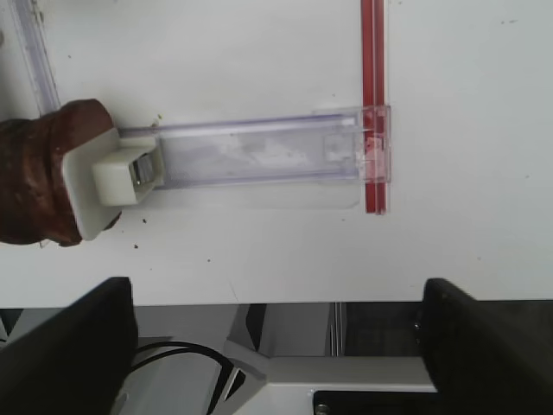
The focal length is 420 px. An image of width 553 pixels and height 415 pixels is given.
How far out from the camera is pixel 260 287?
0.824ft

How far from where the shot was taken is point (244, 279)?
250 millimetres

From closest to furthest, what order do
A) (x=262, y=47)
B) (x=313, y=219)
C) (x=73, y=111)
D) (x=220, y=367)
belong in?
1. (x=73, y=111)
2. (x=262, y=47)
3. (x=313, y=219)
4. (x=220, y=367)

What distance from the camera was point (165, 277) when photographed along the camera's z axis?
25.5 cm

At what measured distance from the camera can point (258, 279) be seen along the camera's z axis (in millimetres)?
249

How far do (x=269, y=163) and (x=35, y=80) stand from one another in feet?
0.414

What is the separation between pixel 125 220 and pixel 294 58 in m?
0.131

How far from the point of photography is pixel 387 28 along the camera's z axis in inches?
7.61

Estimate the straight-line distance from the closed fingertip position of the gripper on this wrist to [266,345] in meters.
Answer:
0.498

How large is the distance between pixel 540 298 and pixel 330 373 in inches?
4.92

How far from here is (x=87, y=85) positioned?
0.216 m

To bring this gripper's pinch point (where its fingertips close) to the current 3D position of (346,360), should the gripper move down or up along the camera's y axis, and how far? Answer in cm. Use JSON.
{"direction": "down", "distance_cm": 6.8}

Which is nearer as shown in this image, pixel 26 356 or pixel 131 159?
pixel 26 356

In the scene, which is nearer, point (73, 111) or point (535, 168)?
point (73, 111)

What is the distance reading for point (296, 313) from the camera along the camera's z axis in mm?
654

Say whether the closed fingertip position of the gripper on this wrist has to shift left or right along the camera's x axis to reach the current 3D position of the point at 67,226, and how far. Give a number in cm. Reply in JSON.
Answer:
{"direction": "left", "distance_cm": 8.8}

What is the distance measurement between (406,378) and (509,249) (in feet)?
0.296

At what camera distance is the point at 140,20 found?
0.202 meters

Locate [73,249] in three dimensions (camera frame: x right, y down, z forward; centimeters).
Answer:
(-12.3, 3.3, 25.3)

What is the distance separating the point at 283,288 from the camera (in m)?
0.250

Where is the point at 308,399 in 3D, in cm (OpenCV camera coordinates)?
(1.7, 11.8, 24.4)

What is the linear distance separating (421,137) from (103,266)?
0.196 m

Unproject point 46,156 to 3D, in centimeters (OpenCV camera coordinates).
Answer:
(-9.3, -1.5, 16.9)

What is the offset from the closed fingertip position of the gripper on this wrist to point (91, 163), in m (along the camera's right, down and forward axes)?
(-0.080, -0.046, 0.063)

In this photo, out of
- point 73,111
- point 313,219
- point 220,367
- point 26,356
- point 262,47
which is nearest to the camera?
point 26,356

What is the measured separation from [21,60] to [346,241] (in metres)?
0.193

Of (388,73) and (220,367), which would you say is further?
(220,367)
